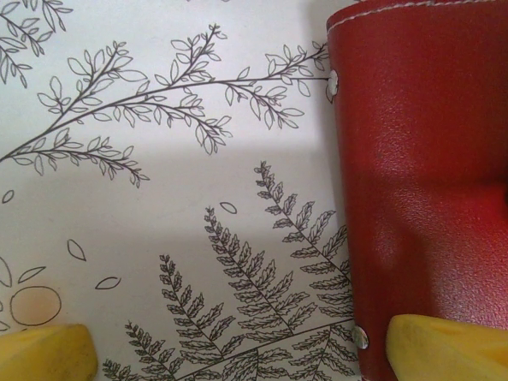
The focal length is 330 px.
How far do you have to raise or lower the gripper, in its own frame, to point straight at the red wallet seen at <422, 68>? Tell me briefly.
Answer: It's 0.067m up.
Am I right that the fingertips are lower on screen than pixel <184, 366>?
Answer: No.
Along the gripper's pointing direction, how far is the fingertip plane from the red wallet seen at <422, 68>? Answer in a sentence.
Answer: The forward distance from the fingertips along the approach axis to the red wallet seen at <422, 68> is 0.019m.
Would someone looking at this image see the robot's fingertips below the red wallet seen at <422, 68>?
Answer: Yes.
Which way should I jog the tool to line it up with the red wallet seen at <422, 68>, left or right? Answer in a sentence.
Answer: Relative to the end effector, the red wallet seen at <422, 68> falls on the right.
